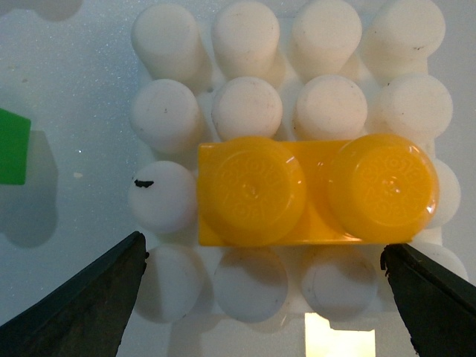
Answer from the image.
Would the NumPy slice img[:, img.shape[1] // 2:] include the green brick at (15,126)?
no
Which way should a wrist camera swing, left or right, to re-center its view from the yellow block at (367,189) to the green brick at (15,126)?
left
